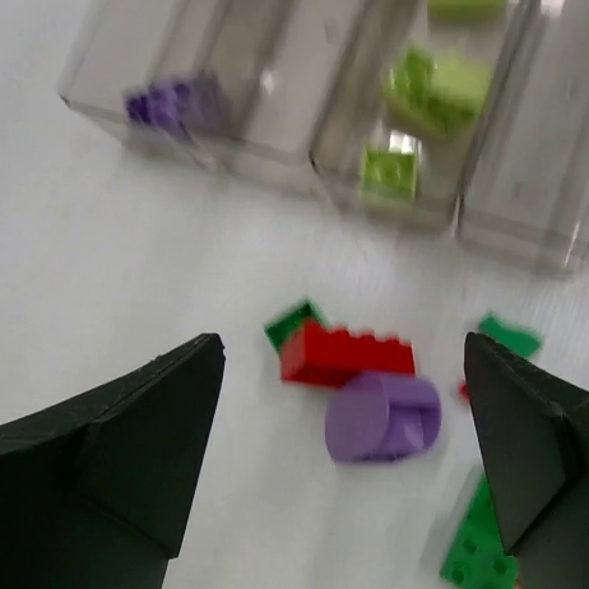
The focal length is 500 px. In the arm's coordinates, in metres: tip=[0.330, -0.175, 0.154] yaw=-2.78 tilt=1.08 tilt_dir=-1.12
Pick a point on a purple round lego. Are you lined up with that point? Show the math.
Purple round lego: at (383, 417)
Going straight down, the gripper lands at: (384, 360)
Error right in the picture ≈ 0.001 m
Error up in the picture ≈ -0.027 m
Picture right, in the arm's axes = (cos(yaw), sin(yaw)) = (cos(-2.78), sin(-2.78)) = (-0.935, -0.354)
Picture up, in the arm's axes = (-sin(yaw), cos(yaw)) = (0.354, -0.935)
Move = error right * picture right + error up * picture up = 0.001 * (-0.935, -0.354) + (-0.027) * (0.354, -0.935) = (-0.010, 0.025) m
New position = tip + move = (0.330, -0.175) + (-0.010, 0.025) = (0.320, -0.150) m
Length of the move = sqrt((-0.010)^2 + 0.025^2) = 0.027 m
Lined up (within 0.02 m)? 0.027 >= 0.02, so no
